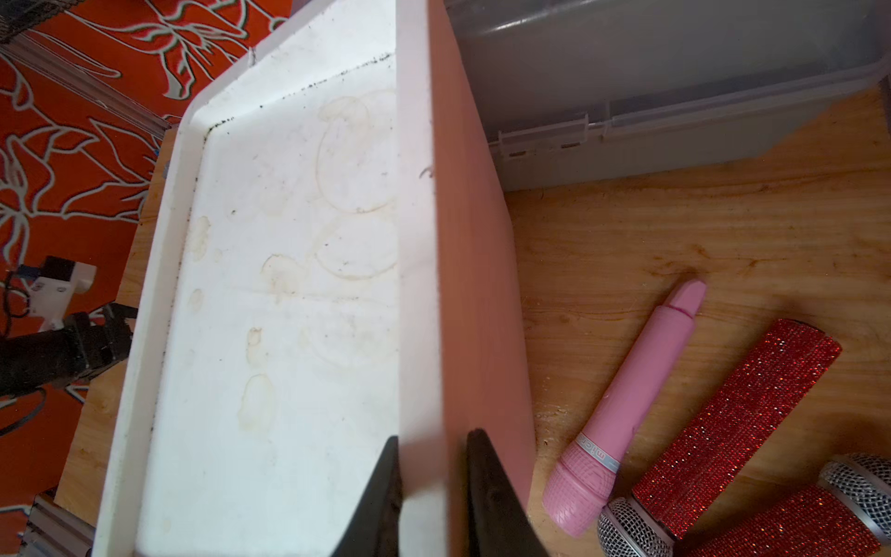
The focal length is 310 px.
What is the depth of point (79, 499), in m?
0.537
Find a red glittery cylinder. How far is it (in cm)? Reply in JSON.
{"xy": [781, 368], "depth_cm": 24.0}
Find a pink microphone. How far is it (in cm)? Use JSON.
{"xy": [580, 484], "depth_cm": 26.3}
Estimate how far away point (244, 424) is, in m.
0.142
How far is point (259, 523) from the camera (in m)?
0.128
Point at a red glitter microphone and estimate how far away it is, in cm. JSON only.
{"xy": [809, 515], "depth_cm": 22.3}
